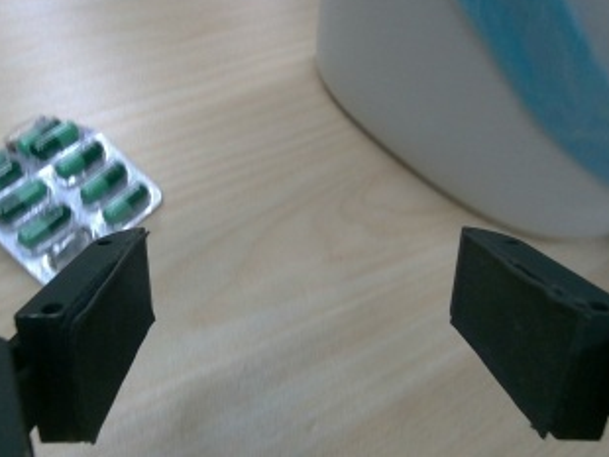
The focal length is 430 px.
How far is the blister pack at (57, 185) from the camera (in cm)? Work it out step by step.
Actual size ~ 5.8 cm
Edges: (2, 245), (103, 136)
Apparent size = sqrt((103 - 2)**2 + (245 - 136)**2) = 149 px
Depth = focal length * actual size / apparent size = 430 * 5.8 / 149 = 16.7 cm
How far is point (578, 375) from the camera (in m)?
0.065
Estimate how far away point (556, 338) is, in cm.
6.7
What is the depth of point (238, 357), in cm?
14.2
